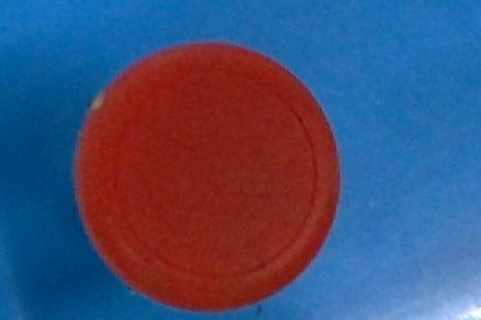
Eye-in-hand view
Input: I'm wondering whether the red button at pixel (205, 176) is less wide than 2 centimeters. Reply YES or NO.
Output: NO.
